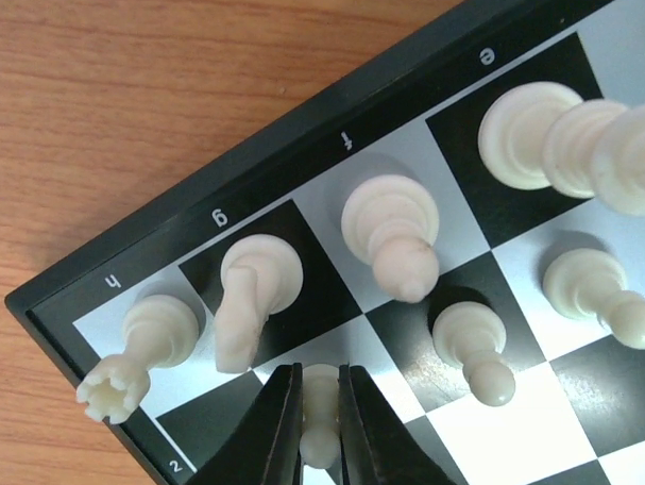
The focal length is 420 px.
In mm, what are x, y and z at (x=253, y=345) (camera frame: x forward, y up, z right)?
(68, -17, -11)

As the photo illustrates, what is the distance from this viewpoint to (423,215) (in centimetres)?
8.0

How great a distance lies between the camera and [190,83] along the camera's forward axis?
100mm

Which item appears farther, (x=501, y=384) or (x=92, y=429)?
(x=92, y=429)

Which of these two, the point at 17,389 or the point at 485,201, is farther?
the point at 17,389

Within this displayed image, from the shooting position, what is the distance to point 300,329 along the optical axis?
9.8cm

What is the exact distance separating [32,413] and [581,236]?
164 millimetres

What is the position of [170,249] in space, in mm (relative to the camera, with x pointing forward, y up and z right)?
(94, -2, -35)

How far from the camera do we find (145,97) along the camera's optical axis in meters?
0.10

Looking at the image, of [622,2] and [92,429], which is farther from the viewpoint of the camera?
[92,429]

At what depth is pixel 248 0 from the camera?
94 millimetres

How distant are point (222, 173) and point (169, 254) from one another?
0.02 m

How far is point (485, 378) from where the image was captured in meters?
0.07

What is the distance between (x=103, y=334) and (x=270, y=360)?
1.66 inches

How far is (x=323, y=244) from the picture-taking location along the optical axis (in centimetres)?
9.2

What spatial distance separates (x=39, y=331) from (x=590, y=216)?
5.12 inches

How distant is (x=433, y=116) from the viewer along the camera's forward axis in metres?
0.08

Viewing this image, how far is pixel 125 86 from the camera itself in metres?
0.10

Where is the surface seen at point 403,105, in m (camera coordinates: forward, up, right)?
(0.083, 0.027, 0.016)

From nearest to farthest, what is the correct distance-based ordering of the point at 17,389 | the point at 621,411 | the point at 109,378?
the point at 109,378 → the point at 621,411 → the point at 17,389

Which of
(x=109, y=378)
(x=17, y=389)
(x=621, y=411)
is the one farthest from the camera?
(x=17, y=389)

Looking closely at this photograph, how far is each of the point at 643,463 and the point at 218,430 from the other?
0.352ft

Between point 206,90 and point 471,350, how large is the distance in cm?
8.4
